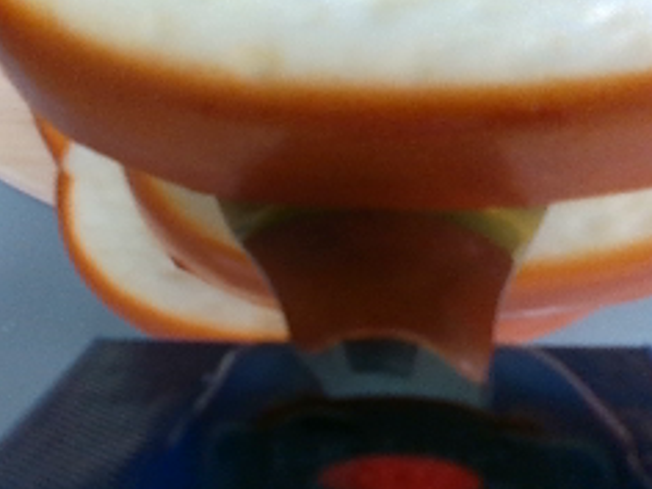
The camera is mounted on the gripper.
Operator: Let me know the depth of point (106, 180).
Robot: Depth: 4.6 in.
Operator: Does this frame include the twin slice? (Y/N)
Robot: Y
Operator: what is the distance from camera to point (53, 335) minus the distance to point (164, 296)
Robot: Around 1.4 in deeper.
